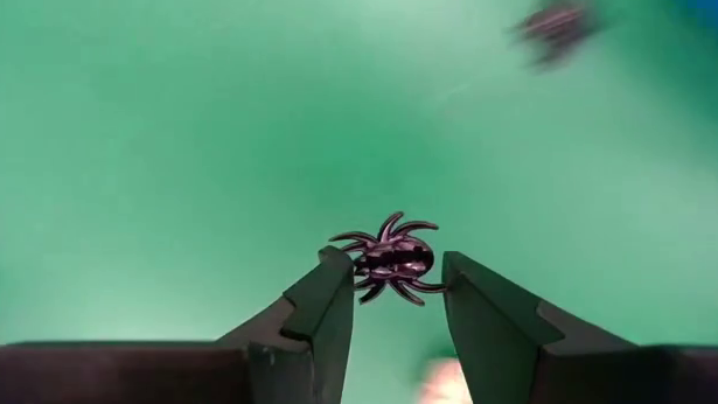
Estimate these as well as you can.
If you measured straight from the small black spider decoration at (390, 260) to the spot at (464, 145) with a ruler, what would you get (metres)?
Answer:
0.078 metres
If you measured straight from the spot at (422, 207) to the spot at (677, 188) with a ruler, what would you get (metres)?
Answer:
0.112 metres
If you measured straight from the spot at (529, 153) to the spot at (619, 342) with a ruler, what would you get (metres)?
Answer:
0.110 metres
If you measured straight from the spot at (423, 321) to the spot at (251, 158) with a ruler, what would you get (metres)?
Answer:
0.106 metres
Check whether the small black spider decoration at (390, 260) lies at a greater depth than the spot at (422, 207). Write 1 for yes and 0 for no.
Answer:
0
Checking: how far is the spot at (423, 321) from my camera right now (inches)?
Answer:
6.9 inches
